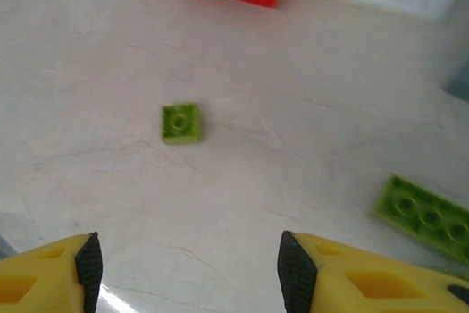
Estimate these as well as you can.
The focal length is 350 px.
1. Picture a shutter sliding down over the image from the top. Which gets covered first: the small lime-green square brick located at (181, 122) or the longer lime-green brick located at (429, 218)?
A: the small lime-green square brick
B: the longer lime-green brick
A
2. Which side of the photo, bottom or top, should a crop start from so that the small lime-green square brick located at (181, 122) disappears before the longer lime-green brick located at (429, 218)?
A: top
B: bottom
A
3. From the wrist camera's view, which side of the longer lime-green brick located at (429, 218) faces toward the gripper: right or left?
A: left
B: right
A
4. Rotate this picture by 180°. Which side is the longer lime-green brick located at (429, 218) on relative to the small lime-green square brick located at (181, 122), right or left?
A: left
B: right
A
